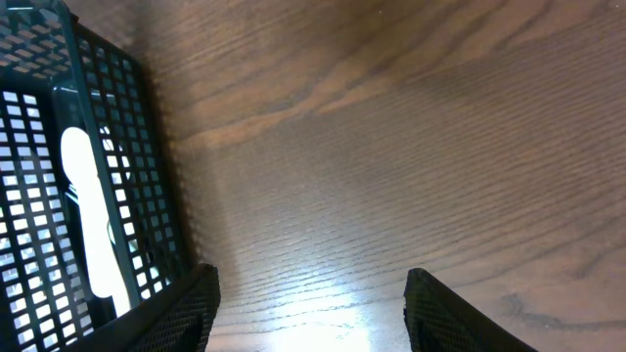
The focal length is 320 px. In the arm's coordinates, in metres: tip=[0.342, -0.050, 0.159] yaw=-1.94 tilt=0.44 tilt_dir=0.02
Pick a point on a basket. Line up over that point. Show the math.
Basket: at (66, 81)
Going straight down, the gripper lands at: (347, 213)
Gap right in the image: about -0.263 m
Gap up in the image: about 0.117 m
Image right, in the arm's axes = (cos(yaw), sin(yaw)) = (cos(-1.94), sin(-1.94)) = (-0.361, -0.933)
Image up, in the arm's axes = (-sin(yaw), cos(yaw)) = (0.933, -0.361)
Move = gap right * image right + gap up * image up = -0.263 * (-0.361, -0.933) + 0.117 * (0.933, -0.361) = (0.204, 0.203) m
Goal = tip + move = (0.342, -0.050) + (0.204, 0.203) = (0.546, 0.153) m
Distance to move = sqrt(0.204^2 + 0.203^2) = 0.288 m
Lined up before the move (within 0.02 m)? 0.288 >= 0.02, so no
